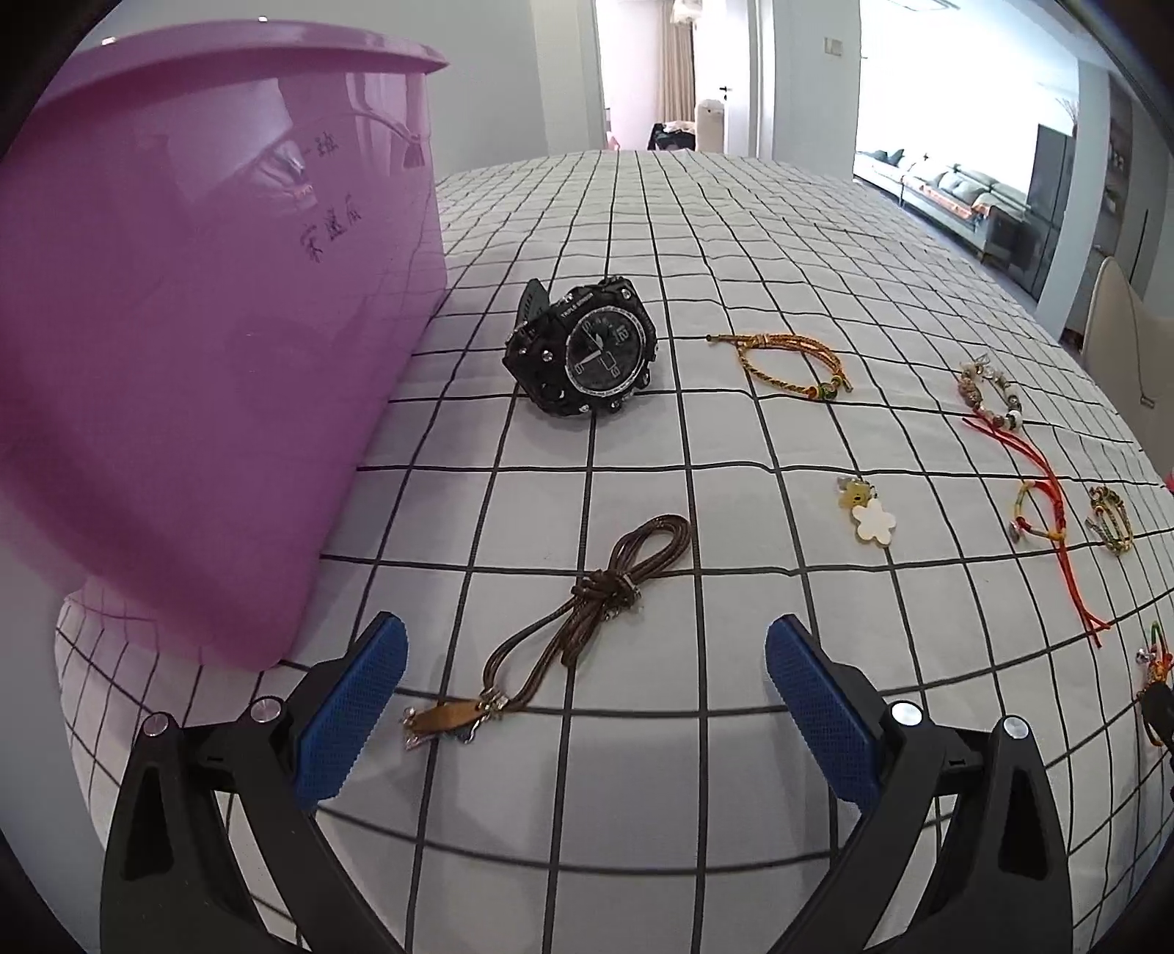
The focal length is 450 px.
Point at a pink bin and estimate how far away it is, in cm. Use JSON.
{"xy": [307, 233], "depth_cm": 11.6}
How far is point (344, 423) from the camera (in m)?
0.168
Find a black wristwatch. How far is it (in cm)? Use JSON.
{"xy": [580, 352], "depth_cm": 17.7}
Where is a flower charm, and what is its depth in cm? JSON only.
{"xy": [874, 525], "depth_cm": 14.9}
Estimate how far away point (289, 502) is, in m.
0.132
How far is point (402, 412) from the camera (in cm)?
21.5
